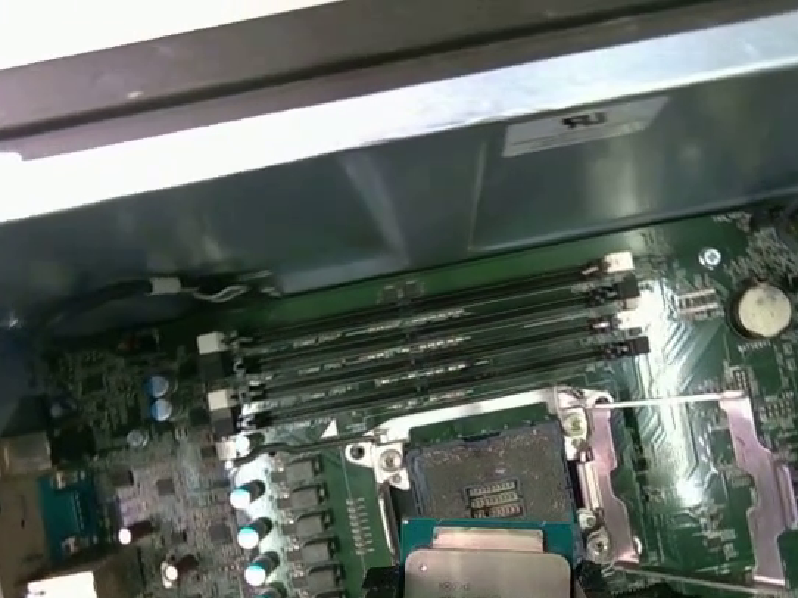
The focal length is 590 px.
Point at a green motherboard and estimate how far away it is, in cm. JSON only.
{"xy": [435, 394], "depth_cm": 22.1}
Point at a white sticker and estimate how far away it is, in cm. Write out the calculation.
Position in the image: (622, 118)
Edge pixels: (505, 140), (659, 111)
Span in the image = √((659 - 505)² + (140 - 111)²) = 157 px
True span ≈ 3.0 cm
Depth = focal length × true span / span in the image = 590 × 3.0 / 157 = 11.3 cm
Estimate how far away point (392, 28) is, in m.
0.07
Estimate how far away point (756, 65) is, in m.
0.07
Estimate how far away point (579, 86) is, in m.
0.07
